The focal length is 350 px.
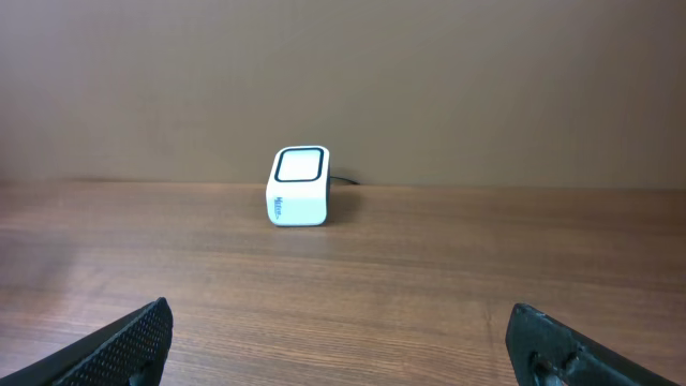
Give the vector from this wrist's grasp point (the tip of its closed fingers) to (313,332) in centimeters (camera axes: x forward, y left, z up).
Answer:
(23.9, 2.5, -10.1)

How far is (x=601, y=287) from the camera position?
36.1 cm

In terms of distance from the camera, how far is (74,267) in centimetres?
46.5

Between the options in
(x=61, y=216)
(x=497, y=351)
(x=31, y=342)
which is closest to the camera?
(x=497, y=351)

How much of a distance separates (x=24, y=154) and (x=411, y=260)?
0.896 metres

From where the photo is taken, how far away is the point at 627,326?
0.315m

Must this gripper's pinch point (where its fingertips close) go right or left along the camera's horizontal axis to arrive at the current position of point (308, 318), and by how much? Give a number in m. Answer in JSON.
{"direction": "left", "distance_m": 0.032}

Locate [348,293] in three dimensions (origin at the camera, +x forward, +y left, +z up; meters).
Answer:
(0.382, -0.010, -0.112)

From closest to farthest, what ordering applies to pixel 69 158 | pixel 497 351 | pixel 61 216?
pixel 497 351 → pixel 61 216 → pixel 69 158

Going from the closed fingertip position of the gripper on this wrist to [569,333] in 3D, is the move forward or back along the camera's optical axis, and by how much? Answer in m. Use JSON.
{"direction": "back", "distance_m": 0.022}

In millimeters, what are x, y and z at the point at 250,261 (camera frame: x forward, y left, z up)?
(451, 116, -90)

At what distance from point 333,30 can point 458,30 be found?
0.187 meters

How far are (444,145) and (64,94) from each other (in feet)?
2.441

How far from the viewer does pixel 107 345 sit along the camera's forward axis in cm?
7.0

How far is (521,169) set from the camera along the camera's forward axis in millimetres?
581

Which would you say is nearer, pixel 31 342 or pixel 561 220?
pixel 31 342

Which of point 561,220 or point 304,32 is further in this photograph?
point 304,32

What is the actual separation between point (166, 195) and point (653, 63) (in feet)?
2.668

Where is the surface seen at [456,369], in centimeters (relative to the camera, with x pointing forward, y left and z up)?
(28.8, -9.7, -14.8)

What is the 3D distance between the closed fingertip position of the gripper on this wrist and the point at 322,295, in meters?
0.298

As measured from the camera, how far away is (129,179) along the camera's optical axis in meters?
0.755

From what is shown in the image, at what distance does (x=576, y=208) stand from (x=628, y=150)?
133mm

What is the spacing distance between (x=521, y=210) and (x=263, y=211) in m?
0.403

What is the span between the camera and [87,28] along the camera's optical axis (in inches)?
24.34

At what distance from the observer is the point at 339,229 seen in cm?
50.7

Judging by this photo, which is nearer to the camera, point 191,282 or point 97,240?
point 191,282

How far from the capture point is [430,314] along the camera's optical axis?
0.344m
